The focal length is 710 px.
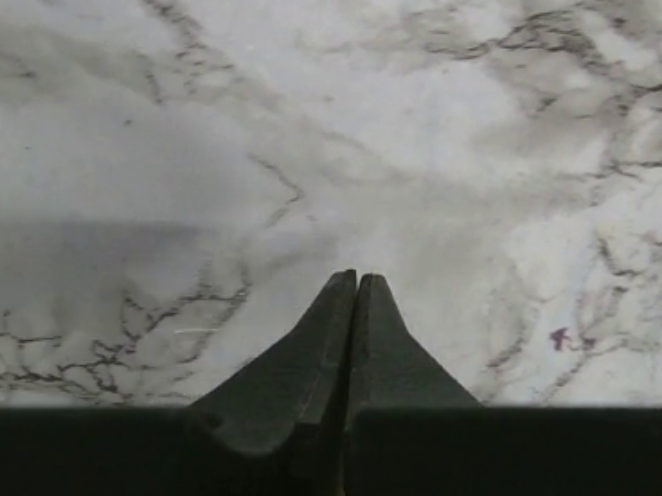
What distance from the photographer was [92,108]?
151mm

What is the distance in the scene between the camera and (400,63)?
18.0 cm

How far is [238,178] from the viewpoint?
171mm

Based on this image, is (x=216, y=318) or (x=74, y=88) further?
(x=216, y=318)

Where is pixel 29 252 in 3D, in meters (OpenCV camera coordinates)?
(-0.064, 0.001, 0.155)

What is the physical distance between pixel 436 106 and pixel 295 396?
0.404 feet

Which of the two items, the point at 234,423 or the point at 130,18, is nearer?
the point at 234,423

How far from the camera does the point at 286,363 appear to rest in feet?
0.318

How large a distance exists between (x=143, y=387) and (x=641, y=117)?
177 millimetres

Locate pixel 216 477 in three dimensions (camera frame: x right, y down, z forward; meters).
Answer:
(-0.007, 0.014, 0.044)

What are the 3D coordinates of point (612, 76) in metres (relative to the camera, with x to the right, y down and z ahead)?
(0.090, -0.055, 0.216)

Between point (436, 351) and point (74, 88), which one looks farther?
point (436, 351)

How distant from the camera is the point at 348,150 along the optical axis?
18.2 centimetres

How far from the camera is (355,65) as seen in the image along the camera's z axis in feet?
0.572

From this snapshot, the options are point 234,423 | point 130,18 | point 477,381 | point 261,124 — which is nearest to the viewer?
point 234,423

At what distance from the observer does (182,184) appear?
6.51 inches

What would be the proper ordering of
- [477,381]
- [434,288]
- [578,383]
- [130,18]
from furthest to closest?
1. [578,383]
2. [477,381]
3. [434,288]
4. [130,18]

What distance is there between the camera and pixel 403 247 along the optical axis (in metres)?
0.201

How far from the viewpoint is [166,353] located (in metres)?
0.178

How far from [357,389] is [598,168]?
168 mm

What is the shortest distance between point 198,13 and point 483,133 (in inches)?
3.47

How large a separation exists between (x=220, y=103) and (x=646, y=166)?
15.5cm

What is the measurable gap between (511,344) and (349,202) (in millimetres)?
85
